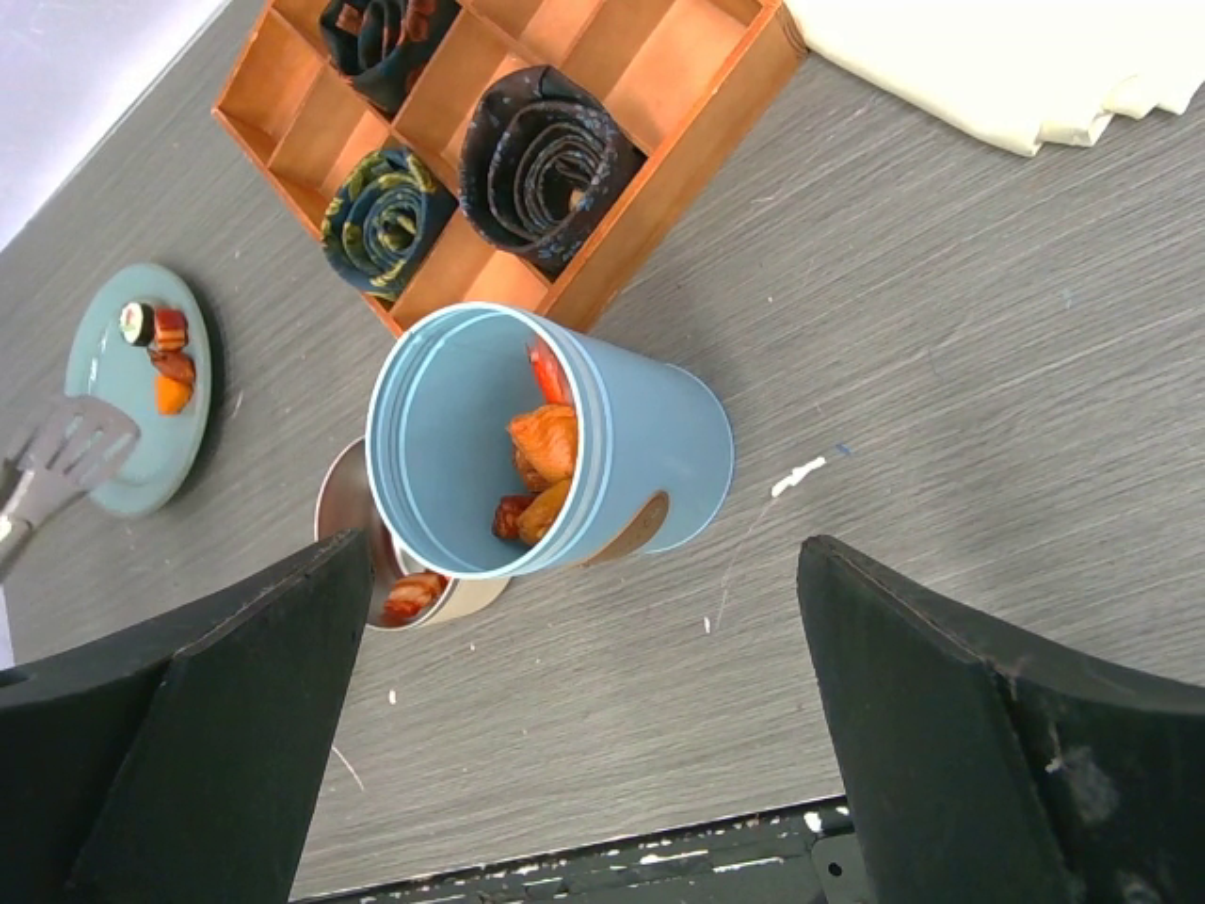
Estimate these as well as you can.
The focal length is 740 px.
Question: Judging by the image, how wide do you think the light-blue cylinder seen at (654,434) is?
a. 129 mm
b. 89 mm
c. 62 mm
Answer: b

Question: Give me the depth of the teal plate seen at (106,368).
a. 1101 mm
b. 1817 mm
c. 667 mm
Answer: c

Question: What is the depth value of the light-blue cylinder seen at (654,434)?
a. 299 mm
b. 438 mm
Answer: a

